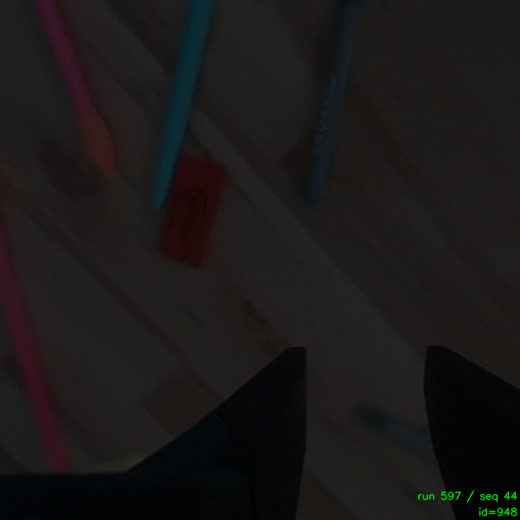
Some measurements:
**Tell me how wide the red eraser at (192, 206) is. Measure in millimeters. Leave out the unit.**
22

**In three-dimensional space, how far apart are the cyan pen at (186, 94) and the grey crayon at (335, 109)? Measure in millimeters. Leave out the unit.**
60

